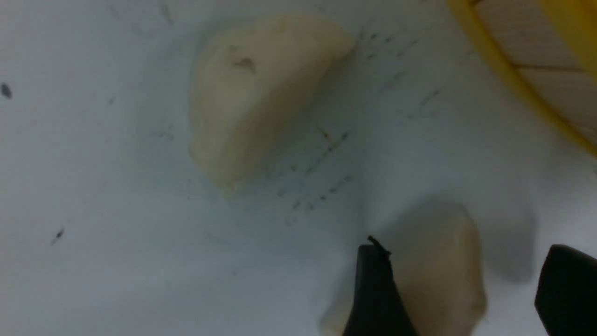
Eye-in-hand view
how much farther is the table near (x=117, y=233) compared to point (x=528, y=42)
I need it in cm. -> About 5.7 cm
Can you see the cream dumpling? Yes or no? -> Yes
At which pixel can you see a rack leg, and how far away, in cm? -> I can't find the rack leg in this picture.
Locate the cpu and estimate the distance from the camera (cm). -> I'd need a view that shows the cpu, and this one doesn't.
How far is point (x=466, y=29) from where the picture was taken? I need it in cm. -> About 10.8 cm
